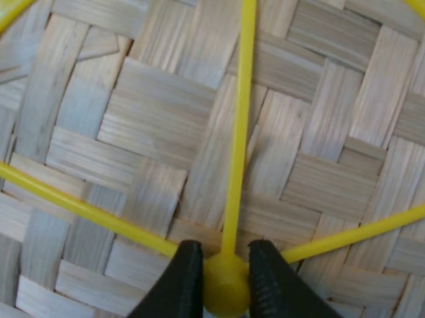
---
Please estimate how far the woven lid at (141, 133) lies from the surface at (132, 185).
approx. 1.6 cm
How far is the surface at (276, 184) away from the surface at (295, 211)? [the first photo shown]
approx. 1.0 cm
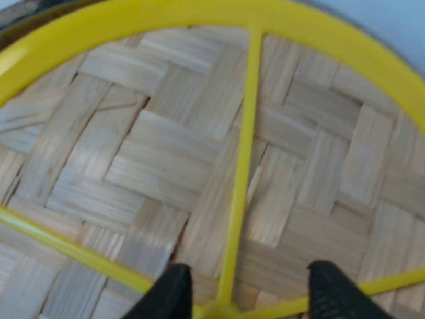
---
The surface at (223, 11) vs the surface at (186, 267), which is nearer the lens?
the surface at (186, 267)
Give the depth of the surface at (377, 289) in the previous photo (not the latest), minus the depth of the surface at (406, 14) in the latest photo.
-8.3 cm
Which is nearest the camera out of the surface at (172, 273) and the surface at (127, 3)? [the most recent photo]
the surface at (172, 273)
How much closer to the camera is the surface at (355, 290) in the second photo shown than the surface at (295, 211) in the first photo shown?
2.3 cm
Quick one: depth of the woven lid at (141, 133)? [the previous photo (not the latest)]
approx. 11.8 cm
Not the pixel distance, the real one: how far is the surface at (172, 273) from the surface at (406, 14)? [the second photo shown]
approx. 16.1 cm
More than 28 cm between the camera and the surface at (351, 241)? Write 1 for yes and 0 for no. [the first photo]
0
